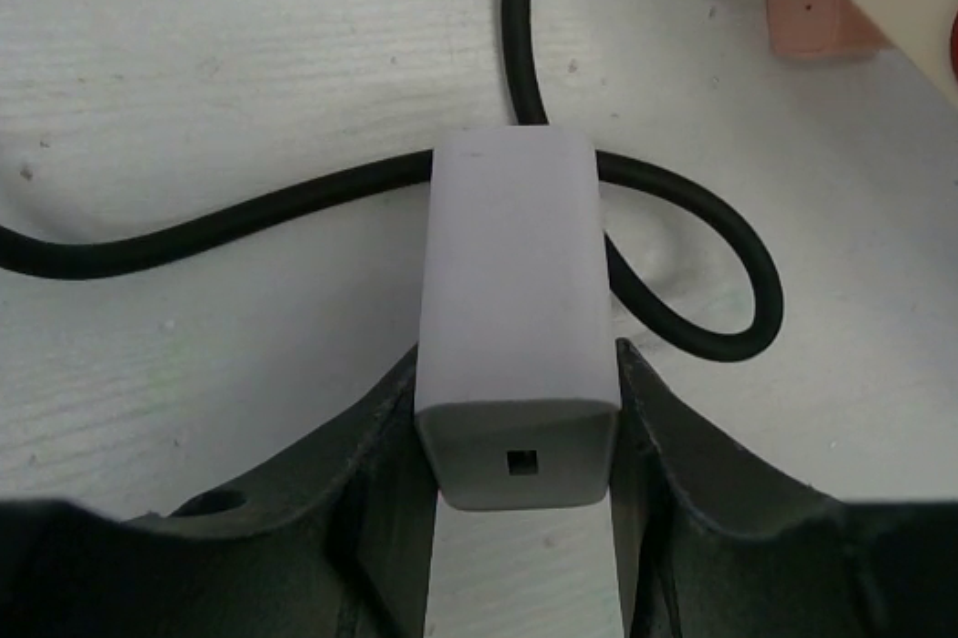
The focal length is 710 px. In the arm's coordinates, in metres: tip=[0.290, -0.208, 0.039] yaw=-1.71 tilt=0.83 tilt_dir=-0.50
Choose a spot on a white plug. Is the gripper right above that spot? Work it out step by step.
White plug: at (515, 363)
Where the gripper would land: (490, 322)
Gap right in the picture ~ -0.016 m (as if seen from straight overhead; perspective puts the point's pixel right of the landing spot)
Gap up in the picture ~ 0.009 m (as if seen from straight overhead; perspective puts the point's pixel below the landing spot)
Picture right, in the arm's axes = (cos(yaw), sin(yaw)) = (cos(-1.71), sin(-1.71)) = (-0.139, -0.990)
Picture up, in the arm's axes = (-sin(yaw), cos(yaw)) = (0.990, -0.139)
Move = gap right * picture right + gap up * picture up = -0.016 * (-0.139, -0.990) + 0.009 * (0.990, -0.139) = (0.011, 0.015) m
New position = tip + move = (0.290, -0.208) + (0.011, 0.015) = (0.301, -0.193) m
Distance to move = sqrt(0.011**2 + 0.015**2) = 0.019 m
Lined up (within 0.02 m)? 0.019 < 0.02, so yes
